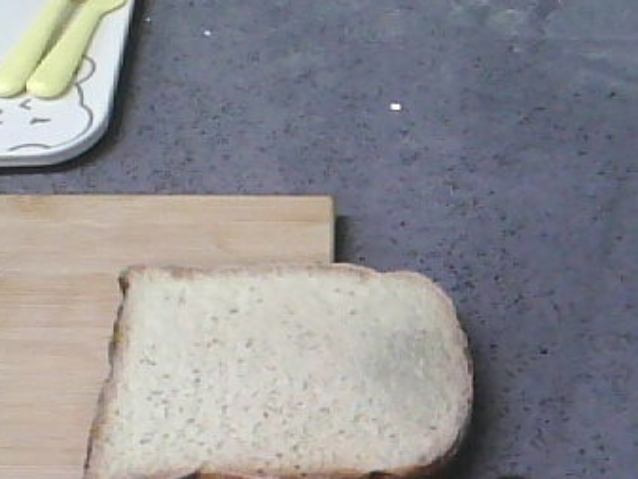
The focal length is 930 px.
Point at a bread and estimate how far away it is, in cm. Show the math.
Position in the image: (288, 389)
Opposite edges: (103, 393), (472, 387)
Size in the image = √((472 - 103)² + (393 - 387)²) = 369 px
True size ≈ 13.5 cm
Depth = focal length × true size / size in the image = 930 × 13.5 / 369 = 34.0 cm
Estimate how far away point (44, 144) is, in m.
0.49
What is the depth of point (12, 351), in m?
0.38
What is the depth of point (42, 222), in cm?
43.3
